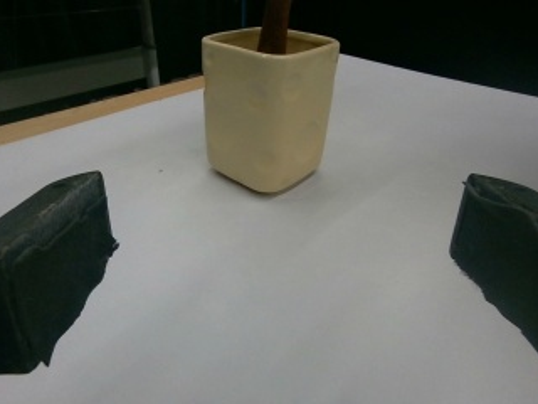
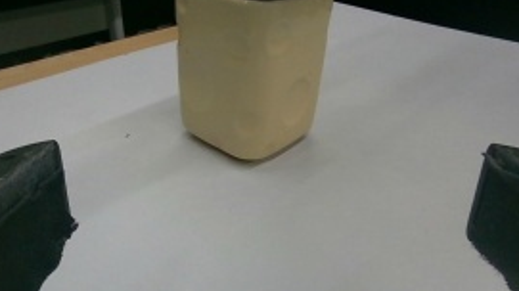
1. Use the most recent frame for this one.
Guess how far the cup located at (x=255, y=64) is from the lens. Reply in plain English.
Its depth is about 24.7cm.
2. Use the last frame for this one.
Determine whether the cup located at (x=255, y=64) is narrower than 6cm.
No
